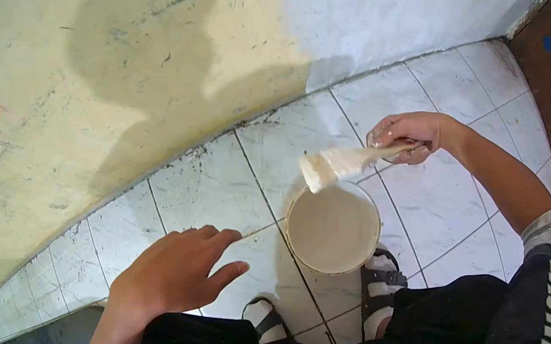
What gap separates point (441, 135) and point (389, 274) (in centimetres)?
38.4

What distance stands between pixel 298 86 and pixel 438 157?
0.457 m

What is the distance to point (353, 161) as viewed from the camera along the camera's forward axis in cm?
32.4

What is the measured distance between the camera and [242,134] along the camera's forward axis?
0.710 m

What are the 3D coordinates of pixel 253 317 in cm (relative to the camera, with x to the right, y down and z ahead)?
(-5.7, 36.1, 55.8)

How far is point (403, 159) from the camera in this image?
329mm

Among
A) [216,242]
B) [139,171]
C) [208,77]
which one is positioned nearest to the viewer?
[216,242]

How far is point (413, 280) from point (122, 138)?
81.3cm

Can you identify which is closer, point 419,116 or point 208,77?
point 419,116

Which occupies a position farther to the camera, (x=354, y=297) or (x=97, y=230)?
(x=97, y=230)

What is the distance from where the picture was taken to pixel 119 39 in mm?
276

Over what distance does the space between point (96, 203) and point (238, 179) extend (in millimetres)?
504

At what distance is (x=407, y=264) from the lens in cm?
58.9

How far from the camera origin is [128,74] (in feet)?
1.143

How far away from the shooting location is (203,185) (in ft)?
2.247

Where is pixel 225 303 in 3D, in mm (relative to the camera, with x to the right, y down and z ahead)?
(-135, 344, 600)

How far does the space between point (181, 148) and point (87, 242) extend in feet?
1.630

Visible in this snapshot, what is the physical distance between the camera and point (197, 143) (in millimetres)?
708

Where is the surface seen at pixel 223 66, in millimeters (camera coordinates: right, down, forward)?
(-99, -204, 452)

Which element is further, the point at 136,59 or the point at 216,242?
the point at 136,59

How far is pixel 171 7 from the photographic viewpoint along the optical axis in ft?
0.914

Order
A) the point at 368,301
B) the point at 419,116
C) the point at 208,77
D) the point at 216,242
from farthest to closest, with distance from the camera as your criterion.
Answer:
the point at 368,301, the point at 208,77, the point at 419,116, the point at 216,242

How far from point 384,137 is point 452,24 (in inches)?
26.81
